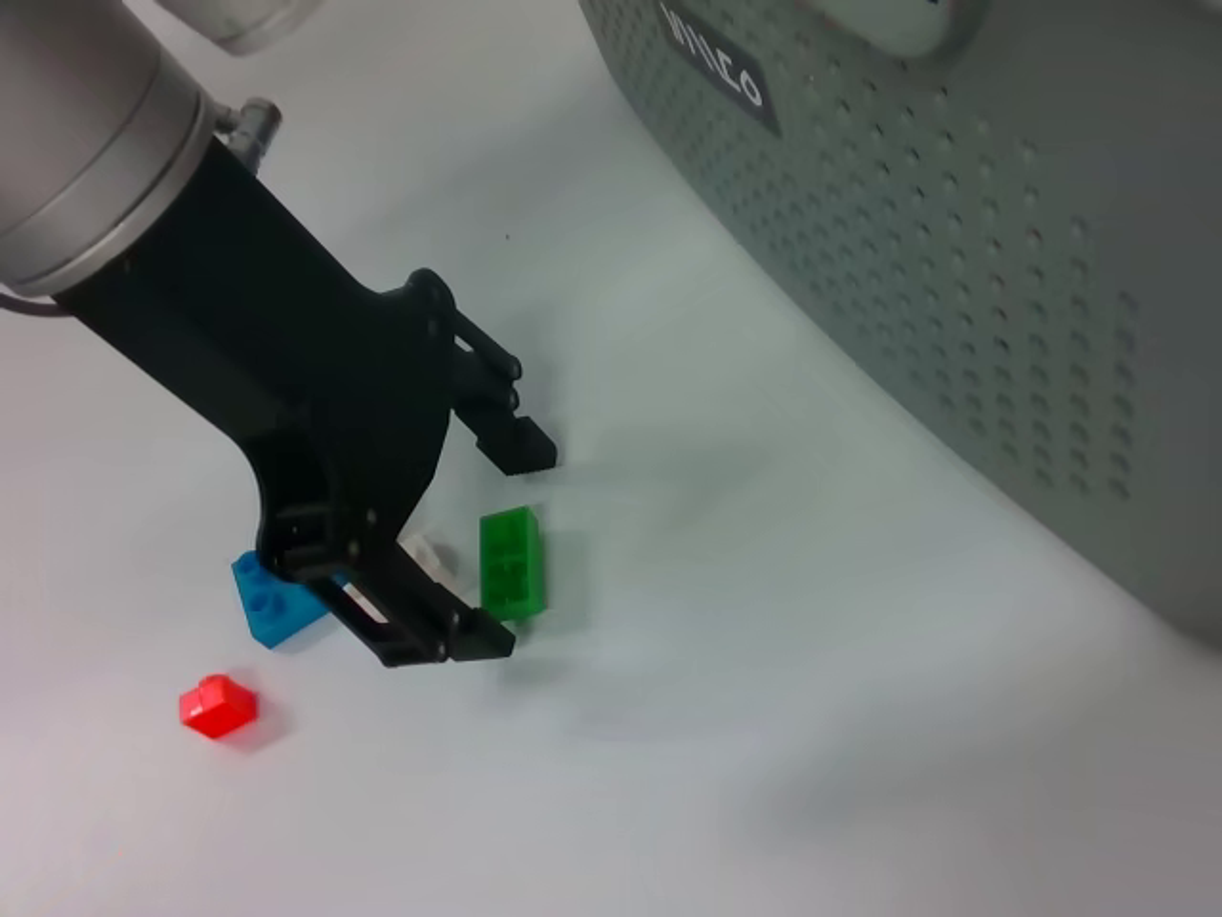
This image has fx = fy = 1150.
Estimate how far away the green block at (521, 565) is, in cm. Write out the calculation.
True span ≈ 1.9 cm
Edge pixels: (480, 565), (545, 565)
Span in pixels = 545 - 480 = 65 px
Distance from the camera = focal length × true span / span in pixels = 1150 × 1.9 / 65 = 33.6 cm
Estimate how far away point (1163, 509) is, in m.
0.23
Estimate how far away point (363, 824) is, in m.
0.32
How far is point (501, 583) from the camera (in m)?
0.33
